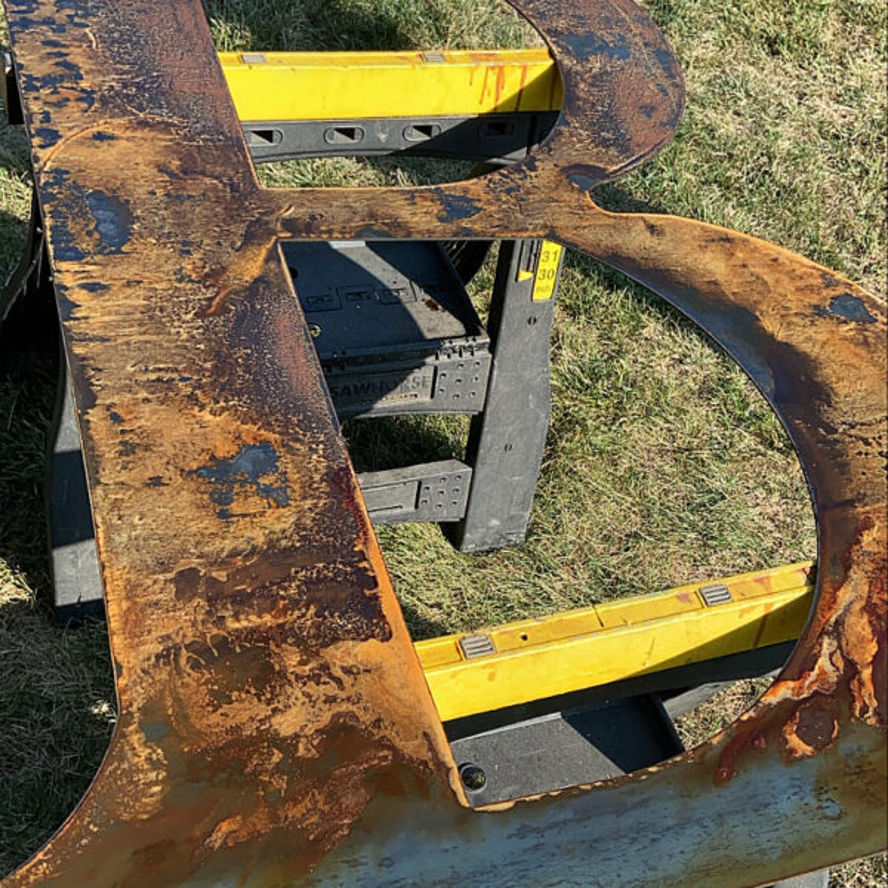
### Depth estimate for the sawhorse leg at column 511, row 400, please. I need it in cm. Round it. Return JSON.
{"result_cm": 232}

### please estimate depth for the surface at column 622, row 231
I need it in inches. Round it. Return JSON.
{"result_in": 60}

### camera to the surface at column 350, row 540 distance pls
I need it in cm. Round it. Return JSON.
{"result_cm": 128}

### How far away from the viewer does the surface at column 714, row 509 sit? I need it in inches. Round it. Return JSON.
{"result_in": 105}

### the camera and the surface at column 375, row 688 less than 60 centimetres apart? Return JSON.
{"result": false}

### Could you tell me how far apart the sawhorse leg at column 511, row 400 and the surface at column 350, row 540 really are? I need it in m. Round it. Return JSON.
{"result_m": 1.06}

